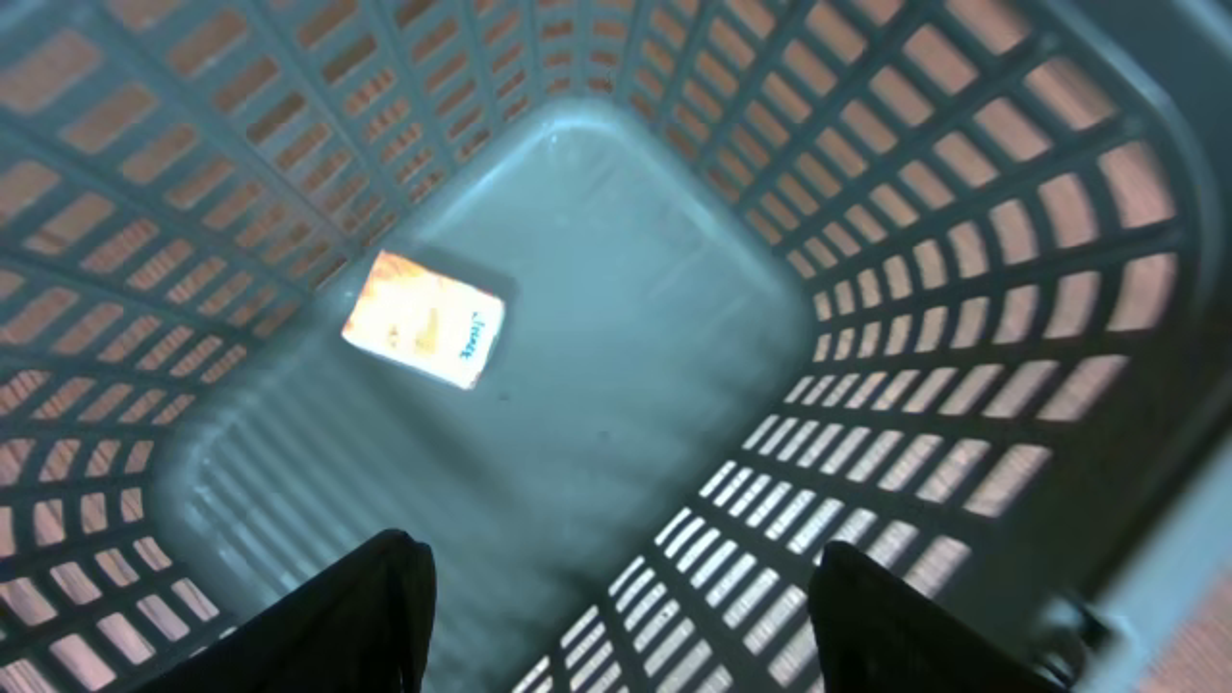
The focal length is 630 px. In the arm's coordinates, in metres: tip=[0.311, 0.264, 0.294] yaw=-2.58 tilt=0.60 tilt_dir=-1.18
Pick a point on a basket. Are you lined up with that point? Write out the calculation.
Basket: pixel (832, 220)
Spot straight below the gripper: (562, 470)
Offset right in the picture ≈ 0.133 m
Offset up in the picture ≈ 0.129 m
Picture right, in the arm's axes = (cos(yaw), sin(yaw)) = (cos(-2.58), sin(-2.58)) = (-0.846, -0.533)
Picture up, in the arm's axes = (-sin(yaw), cos(yaw)) = (0.533, -0.846)
Move = offset right * picture right + offset up * picture up = 0.133 * (-0.846, -0.533) + 0.129 * (0.533, -0.846) = (-0.044, -0.180) m
New position = tip + move = (0.311, 0.264) + (-0.044, -0.180) = (0.267, 0.084) m
Length of the move = sqrt((-0.044)^2 + (-0.180)^2) = 0.185 m
Lined up (within 0.02 m)? 0.185 >= 0.02, so no
